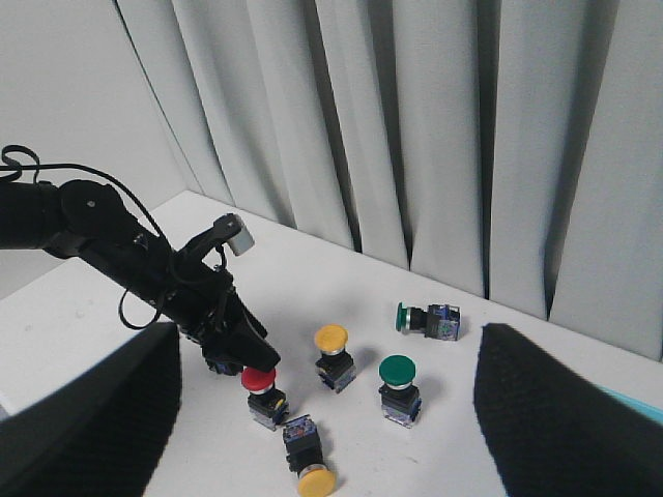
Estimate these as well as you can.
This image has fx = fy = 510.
The span of the yellow button at (333,335) from edge to edge is four centimetres.
Relative to the camera, the red button at (256,380) sits at a depth of fifty-four centimetres.
From where the picture was taken, the yellow button at (333,335) is about fifty-seven centimetres away.
